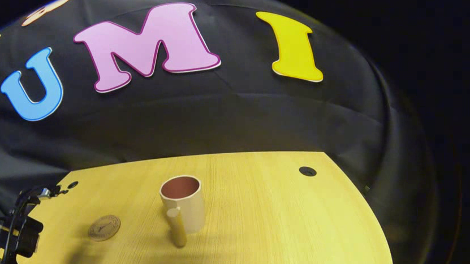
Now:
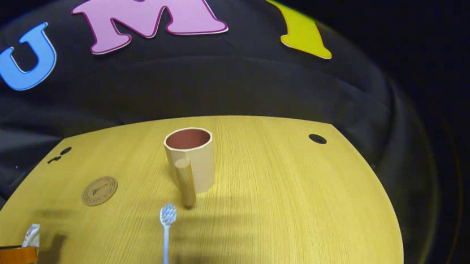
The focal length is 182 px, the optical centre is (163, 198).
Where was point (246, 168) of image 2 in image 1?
[235, 208]
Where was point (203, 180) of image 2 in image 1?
[193, 224]
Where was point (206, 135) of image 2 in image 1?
[196, 184]
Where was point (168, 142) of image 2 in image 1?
[162, 191]
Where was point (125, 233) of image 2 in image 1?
out of view
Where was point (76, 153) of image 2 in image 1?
[83, 188]
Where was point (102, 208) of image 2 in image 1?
[106, 244]
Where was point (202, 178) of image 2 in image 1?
[191, 223]
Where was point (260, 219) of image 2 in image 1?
[243, 255]
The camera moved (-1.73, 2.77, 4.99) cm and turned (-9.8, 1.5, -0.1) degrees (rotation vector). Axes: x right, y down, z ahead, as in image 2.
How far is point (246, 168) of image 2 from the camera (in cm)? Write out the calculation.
In image 1: (235, 208)
Lens distortion: too large to triangulate
Depth: about 33.3 cm
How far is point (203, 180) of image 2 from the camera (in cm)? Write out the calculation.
In image 1: (193, 224)
Lens distortion: small
Without the rotation = (193, 224) rotated by (9.8, -1.5, 0.1) degrees = (188, 193)
Disparity in x = 188 - 203 = -15 px
Pixels from centre = 188 - 163 = 25 px
Depth = (focal length * move right - pixels from centre * move ahead) / disparity = (182 * (-1.73) - 25 * 4.99) / (-15) = (-314.86 - 124.75) / (-15) = -439.61 / (-15) = 29.3 cm
